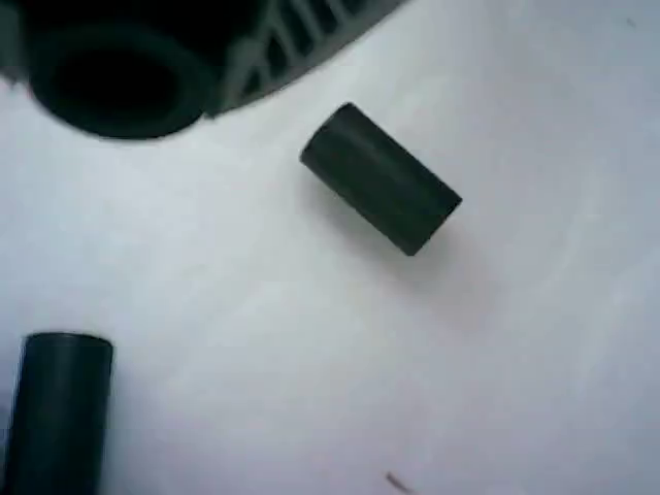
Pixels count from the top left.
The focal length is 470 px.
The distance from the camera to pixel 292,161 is 24 cm.
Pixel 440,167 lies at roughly 25 cm from the camera.
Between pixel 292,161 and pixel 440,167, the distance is 8 cm.
